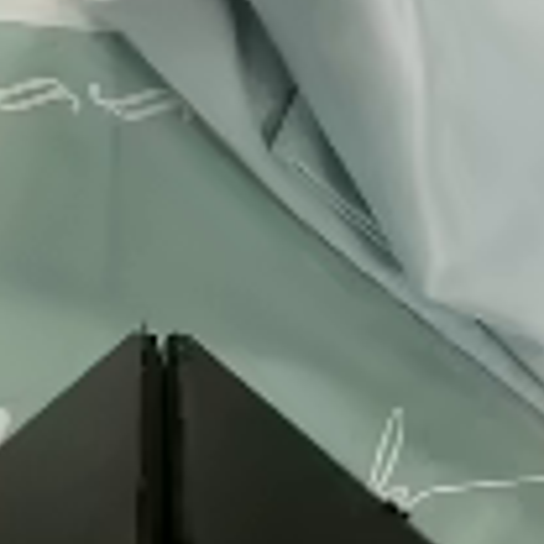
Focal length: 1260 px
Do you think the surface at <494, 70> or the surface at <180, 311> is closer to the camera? surface at <180, 311>
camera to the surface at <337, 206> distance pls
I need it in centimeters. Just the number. 38.2
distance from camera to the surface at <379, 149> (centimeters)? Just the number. 36.7
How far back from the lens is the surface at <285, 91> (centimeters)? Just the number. 37.0
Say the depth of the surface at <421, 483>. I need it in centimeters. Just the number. 40.5
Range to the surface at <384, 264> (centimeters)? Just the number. 39.3
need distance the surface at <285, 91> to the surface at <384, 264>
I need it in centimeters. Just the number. 6.4
